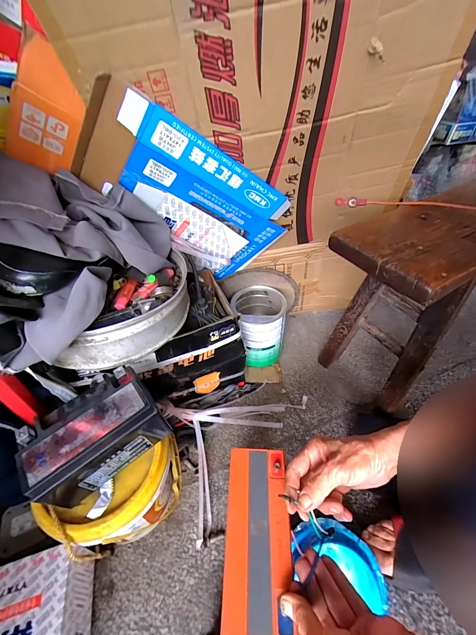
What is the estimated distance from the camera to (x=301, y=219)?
1.728 feet

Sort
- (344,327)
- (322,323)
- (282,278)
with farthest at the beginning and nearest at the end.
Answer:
(322,323), (282,278), (344,327)

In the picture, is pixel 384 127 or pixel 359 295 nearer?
pixel 384 127

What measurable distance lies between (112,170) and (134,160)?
0.040m

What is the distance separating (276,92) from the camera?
33.7 centimetres

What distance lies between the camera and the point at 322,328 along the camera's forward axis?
79.2cm

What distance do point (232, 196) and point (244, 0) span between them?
0.205m

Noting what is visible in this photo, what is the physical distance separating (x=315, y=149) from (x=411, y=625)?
67.9cm

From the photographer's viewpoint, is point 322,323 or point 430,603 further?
point 322,323

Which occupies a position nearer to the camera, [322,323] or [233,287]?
[233,287]

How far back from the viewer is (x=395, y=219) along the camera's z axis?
1.267 ft

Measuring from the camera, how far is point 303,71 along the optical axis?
32.2 cm

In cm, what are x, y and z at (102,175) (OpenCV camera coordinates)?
(-19.6, -20.6, 39.8)

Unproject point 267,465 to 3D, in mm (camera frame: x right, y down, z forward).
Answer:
(39, 200, 371)

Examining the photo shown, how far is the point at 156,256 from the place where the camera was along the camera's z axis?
40.5cm

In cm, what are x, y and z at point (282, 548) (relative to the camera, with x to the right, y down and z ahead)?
(5.1, 26.0, 30.9)

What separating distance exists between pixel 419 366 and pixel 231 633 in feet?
1.436

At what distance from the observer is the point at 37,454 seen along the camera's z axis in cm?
29.7

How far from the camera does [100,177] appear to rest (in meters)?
0.402

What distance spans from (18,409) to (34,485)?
12.1 cm

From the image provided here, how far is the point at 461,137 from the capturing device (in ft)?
2.327

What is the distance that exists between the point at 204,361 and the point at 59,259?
0.286 meters

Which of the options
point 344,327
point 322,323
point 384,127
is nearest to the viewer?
point 384,127
